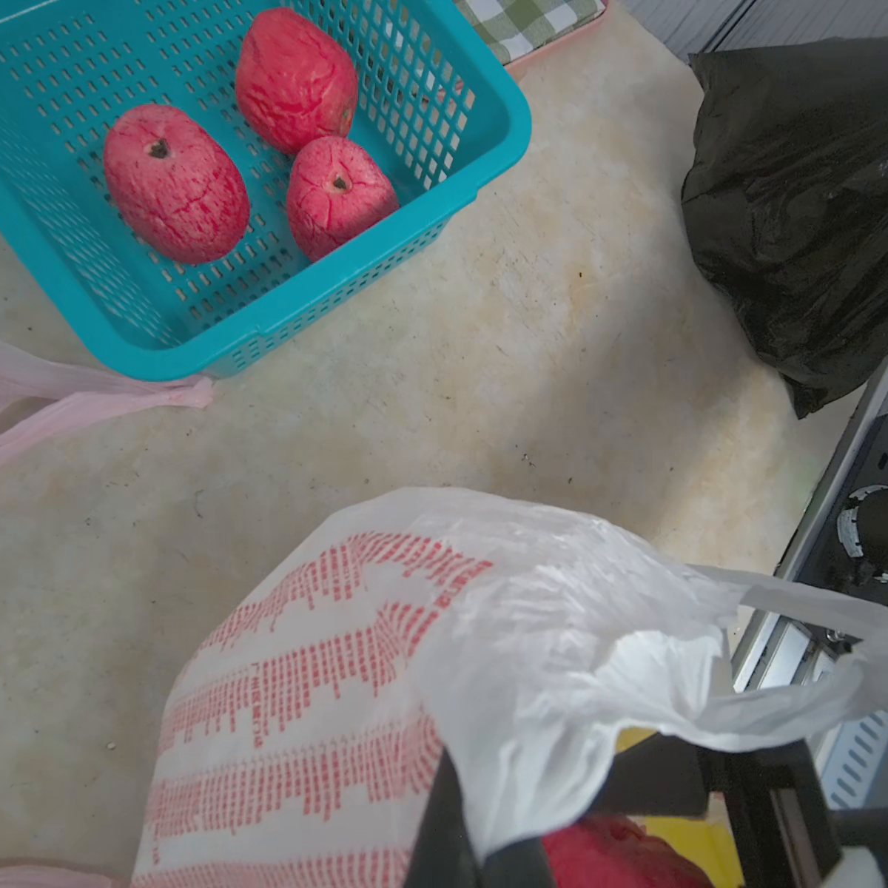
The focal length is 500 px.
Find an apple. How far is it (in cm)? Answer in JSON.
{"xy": [170, 174], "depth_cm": 26.9}
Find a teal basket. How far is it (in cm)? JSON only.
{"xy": [17, 78], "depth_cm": 32.1}
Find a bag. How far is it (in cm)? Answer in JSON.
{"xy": [860, 143], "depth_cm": 30.8}
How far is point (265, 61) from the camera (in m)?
0.294
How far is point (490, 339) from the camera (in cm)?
36.6
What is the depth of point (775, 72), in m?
0.319
